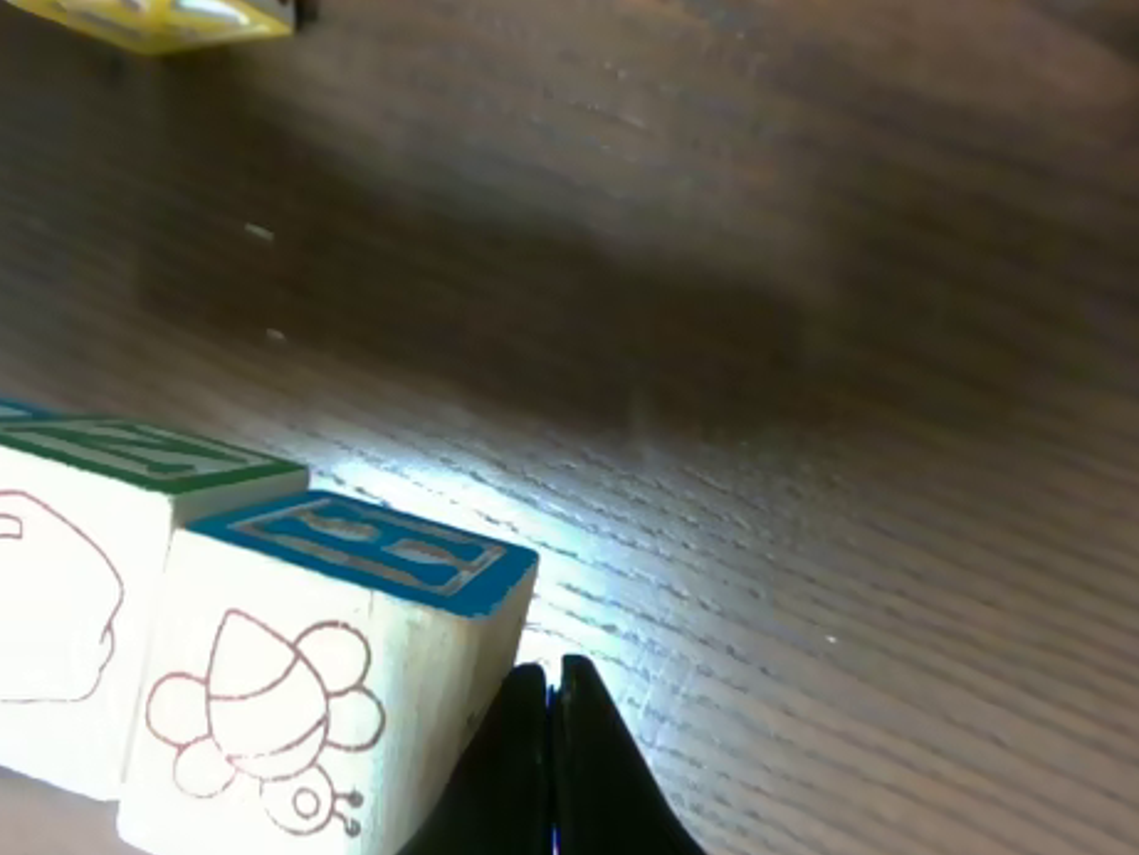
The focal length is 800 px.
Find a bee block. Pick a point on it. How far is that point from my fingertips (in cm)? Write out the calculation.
Where the fingertips would meet: pixel (532, 728), depth ~ 9.5 cm
Bee block: pixel (334, 638), depth ~ 7.3 cm
Ahead = object depth - fingertip depth = 7.3 - 9.5 = -2.2 cm
Right of the fingertips ~ -1.8 cm
Down from the fingertips ~ -1.6 cm
Distance = sqrt(ahead**2 + right**2 + down**2) = sqrt((-2.2)**2 + (-1.8)**2 + (-1.6)**2) = 3.3 cm
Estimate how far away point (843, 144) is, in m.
0.113
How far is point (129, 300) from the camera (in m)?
0.143
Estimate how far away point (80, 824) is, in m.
0.173
